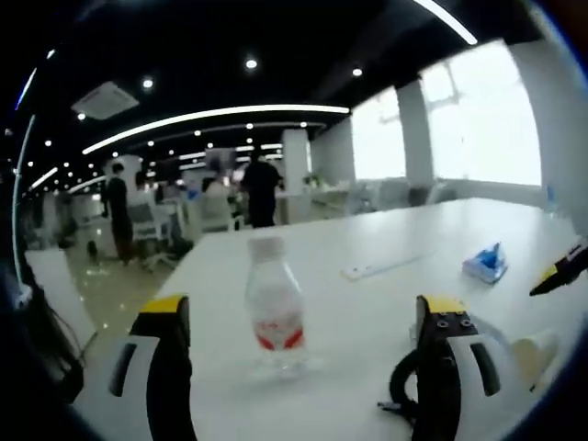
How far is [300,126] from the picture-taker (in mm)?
5577

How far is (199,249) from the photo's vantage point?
2.194 ft

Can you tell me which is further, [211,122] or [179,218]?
[211,122]

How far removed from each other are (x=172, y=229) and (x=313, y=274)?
3.036 m

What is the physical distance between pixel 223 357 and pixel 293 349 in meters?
0.122

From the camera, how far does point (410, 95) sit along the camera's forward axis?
238.6cm

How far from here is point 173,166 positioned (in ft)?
8.845

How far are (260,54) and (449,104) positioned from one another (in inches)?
109.24

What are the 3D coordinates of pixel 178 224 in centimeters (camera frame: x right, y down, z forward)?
(-210.0, 16.1, 286.8)

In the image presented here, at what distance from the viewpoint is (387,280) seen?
1.209 ft

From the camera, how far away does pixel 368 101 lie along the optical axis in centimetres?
353.7

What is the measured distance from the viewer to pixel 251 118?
4567 millimetres

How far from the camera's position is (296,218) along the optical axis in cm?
315.5

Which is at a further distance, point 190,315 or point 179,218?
point 179,218

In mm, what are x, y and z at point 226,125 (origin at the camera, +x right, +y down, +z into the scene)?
(-1958, -2345, 4453)

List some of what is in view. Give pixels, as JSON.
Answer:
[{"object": "small water bottle", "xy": [274, 319]}, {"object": "blue packet", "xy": [485, 265]}]

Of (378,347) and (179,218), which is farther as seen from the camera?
(179,218)

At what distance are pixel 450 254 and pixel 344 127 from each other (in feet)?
16.474
